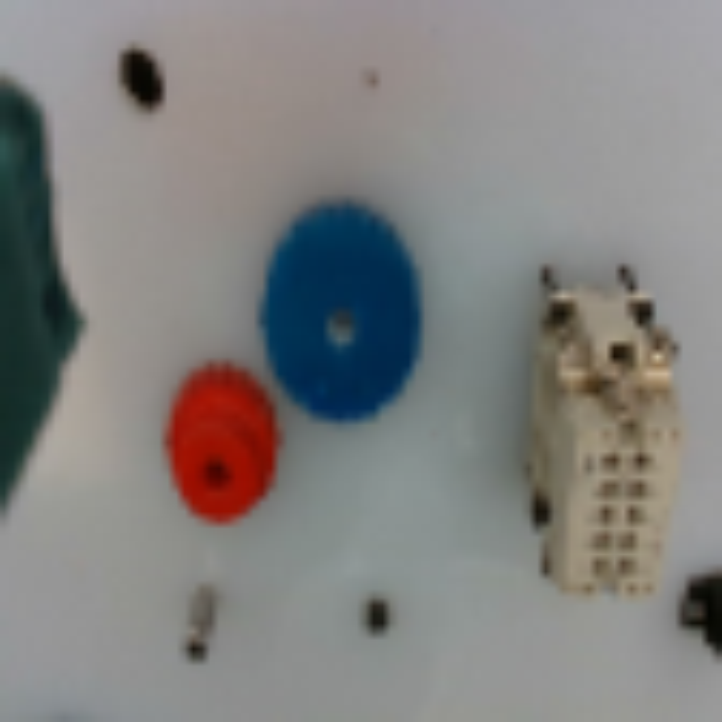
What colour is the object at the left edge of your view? It is dark green.
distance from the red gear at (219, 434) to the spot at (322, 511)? Estimated: 0.066m.
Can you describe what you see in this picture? A blue gear, a red gear, a beige connector-like block with holes and a few small parts are spread out on a pale surface, with something dark green at the left edge.
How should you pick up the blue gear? Grip it gently by its outer edges.
